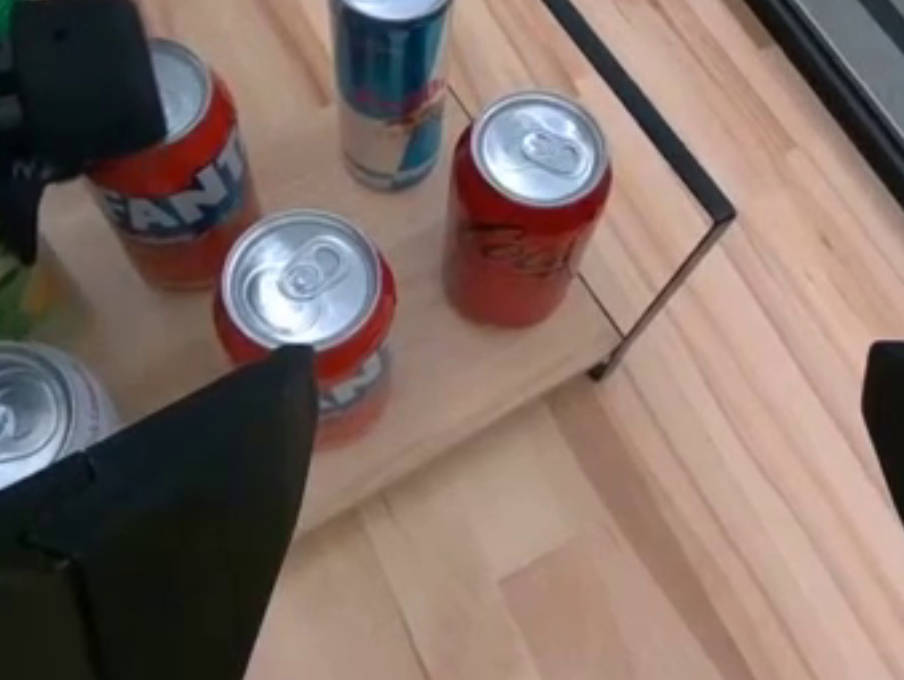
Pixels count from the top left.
### with the silver-topped can at <6, 408> stationary, does the gripper need to move left to line up with it? Yes or no?
Yes

### Toward the red-white can at <308, 282>: must the red can at <530, 170> shift left or right in the frame?
Left

### fingertips past the red-white can at <308, 282> after moving the gripper 0.08 m forward? Yes or no?
No

### Toward the red-white can at <308, 282>, does the red can at <530, 170> need to move up or down in the image?
Down

### quick one: in the image, would the silver-topped can at <6, 408> go down or up to get to the red can at <530, 170>?
Up

